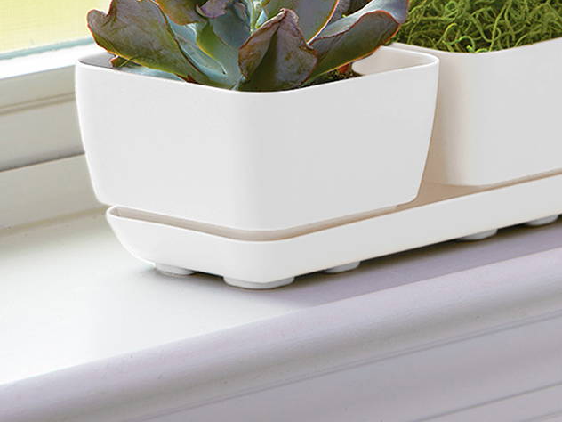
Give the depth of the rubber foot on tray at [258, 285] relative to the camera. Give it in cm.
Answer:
66.7 cm.
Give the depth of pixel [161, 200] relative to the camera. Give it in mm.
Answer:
650 mm.
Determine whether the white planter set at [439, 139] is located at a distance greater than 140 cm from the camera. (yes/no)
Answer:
No.
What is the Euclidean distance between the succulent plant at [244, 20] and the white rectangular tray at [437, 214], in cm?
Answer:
9.9 cm.
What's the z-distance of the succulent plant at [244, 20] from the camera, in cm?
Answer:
64.8 cm.
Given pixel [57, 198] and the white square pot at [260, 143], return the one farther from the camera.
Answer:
Pixel [57, 198].
